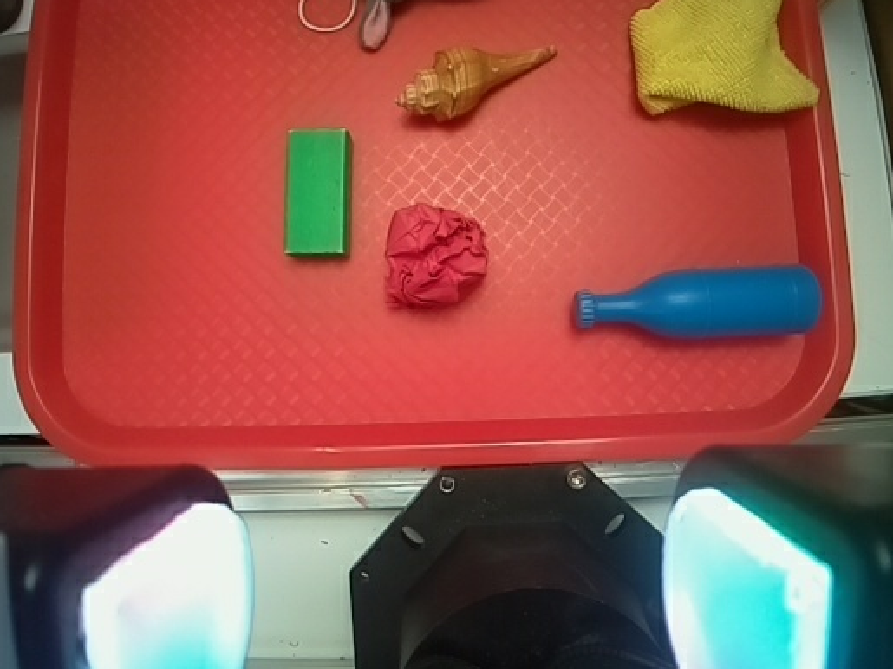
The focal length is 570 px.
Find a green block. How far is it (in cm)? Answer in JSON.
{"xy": [318, 191], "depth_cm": 28.4}
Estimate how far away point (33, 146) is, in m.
0.285
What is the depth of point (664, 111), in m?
0.286
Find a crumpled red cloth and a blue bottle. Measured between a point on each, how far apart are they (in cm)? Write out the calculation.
Crumpled red cloth: at (436, 255), depth: about 27.3 cm
Blue bottle: at (708, 302), depth: about 26.2 cm
Gap across the image: about 12.8 cm
Depth gap = 27.3 - 26.2 = 1.1 cm
Straight-line distance = sqrt(gap across the image^2 + depth gap^2) = sqrt(12.8^2 + 1.1^2) = 12.8 cm
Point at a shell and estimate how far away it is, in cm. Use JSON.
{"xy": [465, 80], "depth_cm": 28.2}
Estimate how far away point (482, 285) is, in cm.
28.8
